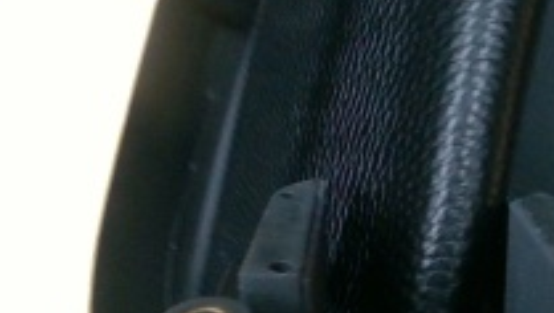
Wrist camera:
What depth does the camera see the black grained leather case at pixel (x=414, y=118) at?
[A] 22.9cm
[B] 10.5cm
B
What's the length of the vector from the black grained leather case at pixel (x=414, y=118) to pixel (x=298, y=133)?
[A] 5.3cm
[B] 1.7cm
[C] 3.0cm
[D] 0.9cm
A
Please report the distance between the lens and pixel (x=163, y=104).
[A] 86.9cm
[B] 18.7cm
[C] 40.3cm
B
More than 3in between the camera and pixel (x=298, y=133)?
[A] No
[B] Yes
B
